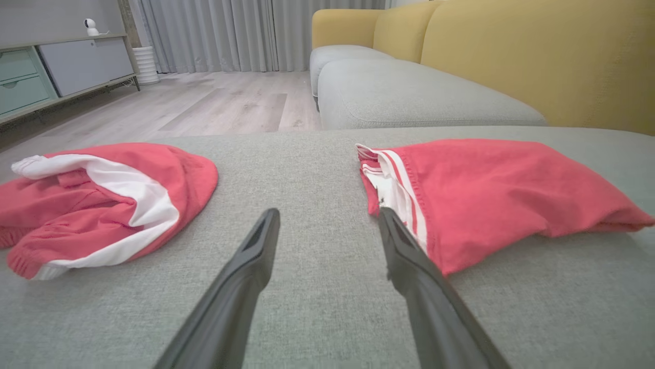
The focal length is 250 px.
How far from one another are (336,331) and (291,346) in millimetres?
27

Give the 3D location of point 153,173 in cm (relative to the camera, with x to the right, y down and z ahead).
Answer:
(-15.6, -2.0, 22.2)

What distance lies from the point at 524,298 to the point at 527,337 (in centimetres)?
2.6

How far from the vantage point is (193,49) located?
3156 millimetres

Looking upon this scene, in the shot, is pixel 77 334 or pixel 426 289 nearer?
pixel 426 289

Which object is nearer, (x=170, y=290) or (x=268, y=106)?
(x=170, y=290)

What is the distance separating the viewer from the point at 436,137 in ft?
1.224

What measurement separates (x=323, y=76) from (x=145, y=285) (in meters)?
1.316

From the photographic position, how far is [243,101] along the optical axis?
2.027 metres

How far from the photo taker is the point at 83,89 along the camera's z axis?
1.752 meters

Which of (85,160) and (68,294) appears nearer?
(68,294)

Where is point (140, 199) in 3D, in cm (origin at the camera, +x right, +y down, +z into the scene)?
(-14.5, 0.3, 19.1)

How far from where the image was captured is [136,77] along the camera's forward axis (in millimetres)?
2379

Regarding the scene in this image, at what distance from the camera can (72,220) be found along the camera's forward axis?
7.76 inches

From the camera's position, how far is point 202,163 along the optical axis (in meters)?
0.276

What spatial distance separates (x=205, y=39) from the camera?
3102 mm

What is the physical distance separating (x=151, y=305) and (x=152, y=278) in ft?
0.074
